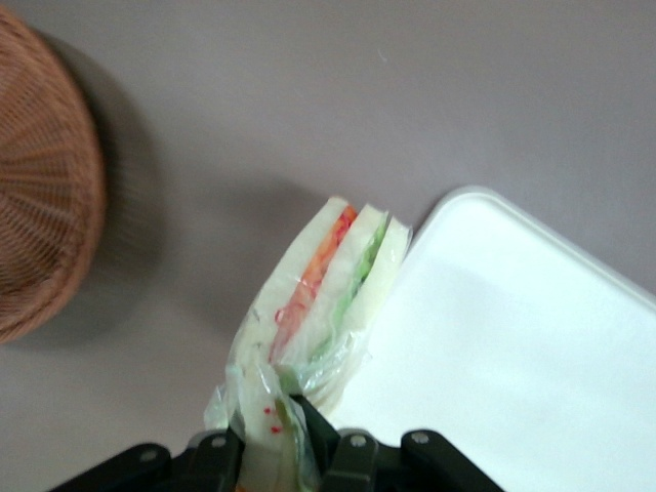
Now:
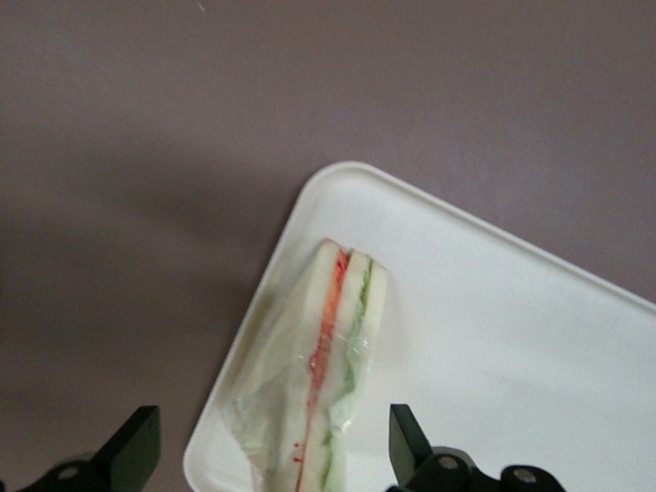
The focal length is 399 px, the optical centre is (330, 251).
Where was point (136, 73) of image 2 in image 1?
[323, 98]
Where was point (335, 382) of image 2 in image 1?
moved
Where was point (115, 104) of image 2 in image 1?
[302, 119]
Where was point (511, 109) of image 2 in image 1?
[611, 160]
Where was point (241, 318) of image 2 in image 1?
hidden
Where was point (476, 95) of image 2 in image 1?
[584, 147]
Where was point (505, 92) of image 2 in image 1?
[608, 147]
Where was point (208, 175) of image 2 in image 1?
[364, 182]
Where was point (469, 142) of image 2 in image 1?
[572, 183]
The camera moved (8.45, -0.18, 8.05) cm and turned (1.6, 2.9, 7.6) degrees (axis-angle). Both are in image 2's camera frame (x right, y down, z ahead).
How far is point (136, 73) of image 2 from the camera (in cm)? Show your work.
Match in image 1: (323, 98)
Lens distortion: small
Corrected for the turn = (323, 98) rotated by (-1.6, -2.9, -7.6) degrees = (284, 114)
Shift in x = 284 − 136 = 148 px
Pixels from centre = 284 − 330 = -46 px
Depth = (focal length × move right − pixels from centre × move ahead) ÷ shift = (399 × 8.45 − (-46) × 8.05) ÷ 148 = (3371.55 − (-370.3)) ÷ 148 = 3741.85 ÷ 148 = 25.3 cm
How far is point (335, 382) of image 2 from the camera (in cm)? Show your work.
Match in image 1: it moved, so can't triangulate
Depth ≈ 21.7 cm
